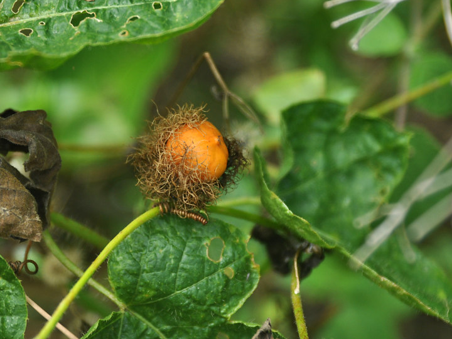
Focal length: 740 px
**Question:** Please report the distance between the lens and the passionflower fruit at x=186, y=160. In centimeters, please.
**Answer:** I'd say 23 cm.

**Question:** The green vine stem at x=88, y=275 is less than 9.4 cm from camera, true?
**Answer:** No.

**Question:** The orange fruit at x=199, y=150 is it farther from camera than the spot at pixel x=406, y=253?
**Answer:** No.

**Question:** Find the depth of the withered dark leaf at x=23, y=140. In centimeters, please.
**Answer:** Approximately 23 cm.

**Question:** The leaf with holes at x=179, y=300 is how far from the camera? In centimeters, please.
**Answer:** About 23 cm from the camera.

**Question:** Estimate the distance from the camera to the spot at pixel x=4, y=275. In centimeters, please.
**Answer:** Close to 22 cm.

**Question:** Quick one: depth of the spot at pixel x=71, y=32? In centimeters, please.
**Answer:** Roughly 22 cm from the viewpoint.

